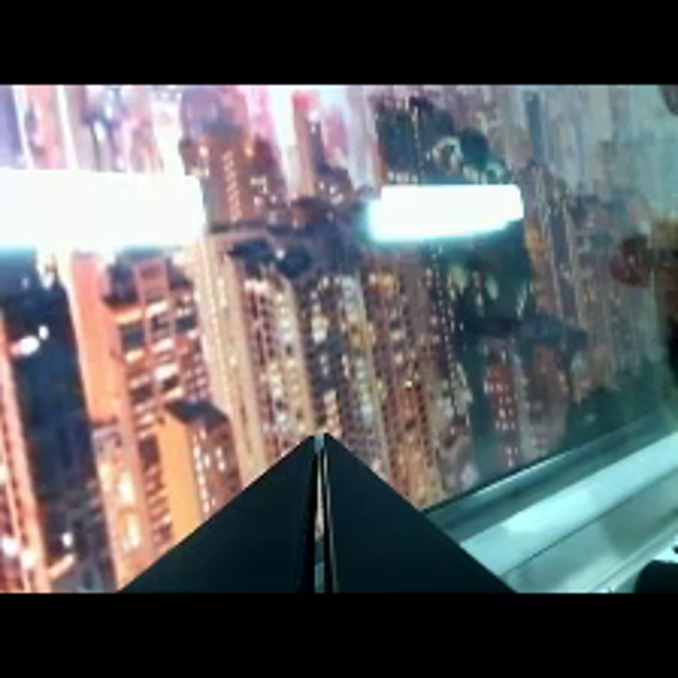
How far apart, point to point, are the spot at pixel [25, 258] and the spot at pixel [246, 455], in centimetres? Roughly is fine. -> Approx. 17 cm
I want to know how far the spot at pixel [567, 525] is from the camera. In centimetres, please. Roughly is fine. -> Approx. 66 cm
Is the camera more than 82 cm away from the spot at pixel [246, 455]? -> No
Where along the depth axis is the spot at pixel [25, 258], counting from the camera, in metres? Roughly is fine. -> Approx. 0.35 m
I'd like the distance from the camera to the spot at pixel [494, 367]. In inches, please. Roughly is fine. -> Approx. 24 in
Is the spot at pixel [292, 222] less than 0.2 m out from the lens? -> No
